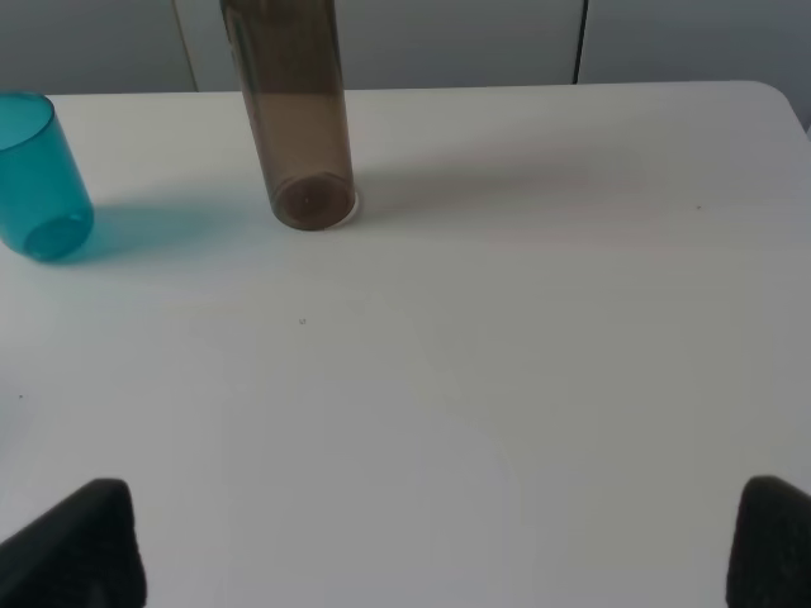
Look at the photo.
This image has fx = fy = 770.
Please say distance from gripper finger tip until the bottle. About 11.9 inches
